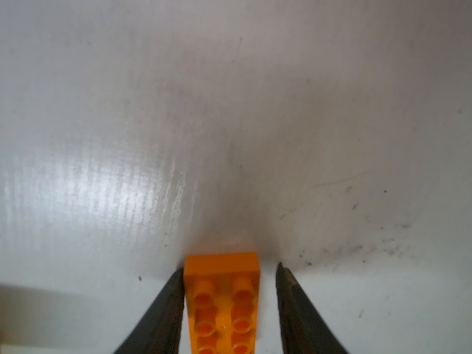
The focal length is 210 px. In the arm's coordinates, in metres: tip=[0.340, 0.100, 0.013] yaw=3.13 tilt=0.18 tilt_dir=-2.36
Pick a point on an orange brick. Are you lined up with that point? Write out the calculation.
Orange brick: at (222, 278)
Going straight down, the gripper lands at: (227, 284)
Gap right in the image ≈ -0.003 m
Gap up in the image ≈ 0.010 m
Image right, in the arm's axes = (cos(yaw), sin(yaw)) = (cos(3.13), sin(3.13)) = (-1.000, 0.012)
Image up, in the arm's axes = (-sin(yaw), cos(yaw)) = (-0.012, -1.000)
Move = gap right × image right + gap up × image up = -0.003 × (-1.000, 0.012) + 0.010 × (-0.012, -1.000) = (0.003, -0.010) m
Target = tip + move = (0.340, 0.100) + (0.003, -0.010) = (0.343, 0.090) m
Length of the move = √(0.003² + (-0.010)²) = 0.010 m
Lined up (within 0.02 m)? 0.010 < 0.02, so yes
